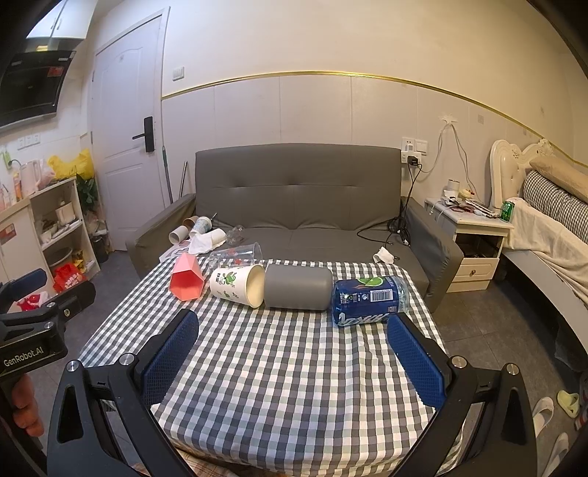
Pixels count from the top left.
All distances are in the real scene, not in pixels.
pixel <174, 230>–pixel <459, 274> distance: 1597 mm.
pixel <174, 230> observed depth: 1087 mm.
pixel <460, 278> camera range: 1047 mm.
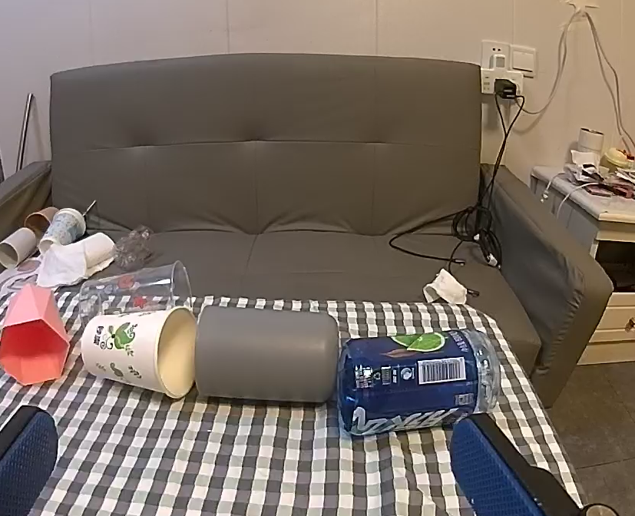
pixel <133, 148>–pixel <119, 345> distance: 955 mm.
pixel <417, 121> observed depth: 1148 mm.
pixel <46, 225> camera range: 1085 mm.
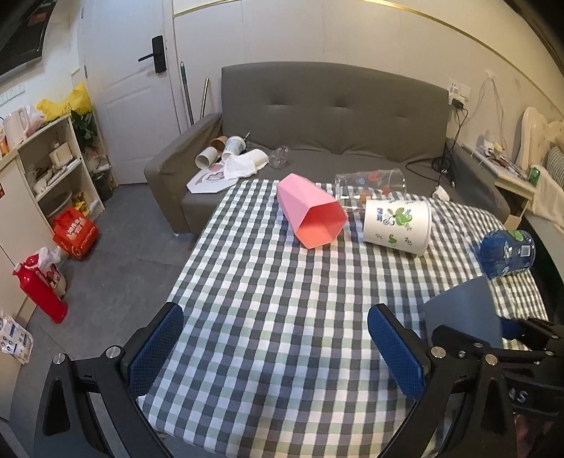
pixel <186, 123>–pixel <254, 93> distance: 511 mm.
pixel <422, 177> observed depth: 850 mm.
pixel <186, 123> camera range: 1182 mm.
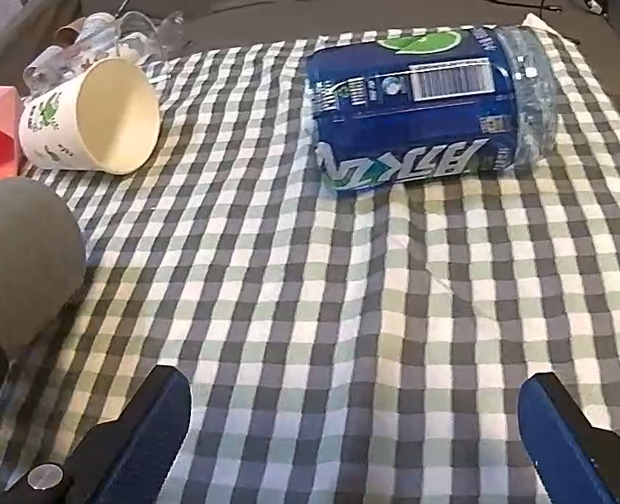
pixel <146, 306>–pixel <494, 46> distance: 197 mm.
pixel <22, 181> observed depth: 205 mm.
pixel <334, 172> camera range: 226 mm.
